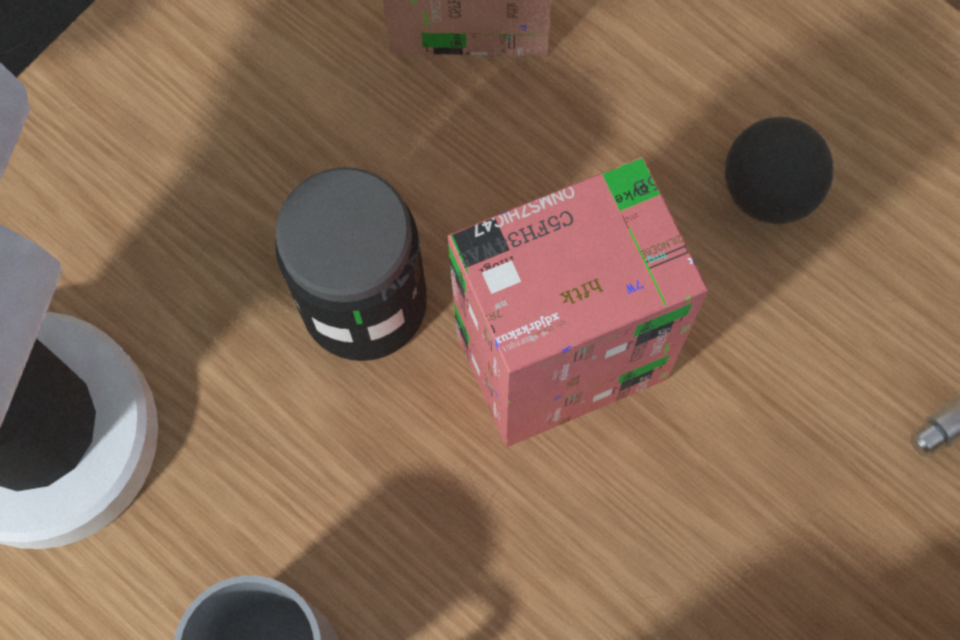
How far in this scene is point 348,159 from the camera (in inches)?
33.28

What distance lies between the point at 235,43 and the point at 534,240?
290mm

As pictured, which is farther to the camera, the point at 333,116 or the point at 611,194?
the point at 333,116

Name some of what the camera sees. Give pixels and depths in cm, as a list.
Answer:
- ball (779, 170): 78.3 cm
- plug (938, 429): 78.4 cm

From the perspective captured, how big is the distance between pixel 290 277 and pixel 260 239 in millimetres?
120

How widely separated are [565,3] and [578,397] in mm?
247

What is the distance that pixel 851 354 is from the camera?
0.81 m

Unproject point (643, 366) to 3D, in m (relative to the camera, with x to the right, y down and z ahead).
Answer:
(0.080, 0.023, 0.748)

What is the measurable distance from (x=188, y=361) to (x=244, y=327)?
35 millimetres

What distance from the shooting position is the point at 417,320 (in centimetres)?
79.7

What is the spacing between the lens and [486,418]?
0.81 metres

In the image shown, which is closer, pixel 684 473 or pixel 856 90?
pixel 684 473

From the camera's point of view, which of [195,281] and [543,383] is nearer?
[543,383]

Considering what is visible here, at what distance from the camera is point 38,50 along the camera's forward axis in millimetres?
1730

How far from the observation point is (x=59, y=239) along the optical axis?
0.83 meters

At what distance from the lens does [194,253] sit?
0.83 meters

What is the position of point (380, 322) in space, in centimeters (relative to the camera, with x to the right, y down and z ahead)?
(-4.9, 0.1, 74.7)

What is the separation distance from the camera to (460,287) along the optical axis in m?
0.70
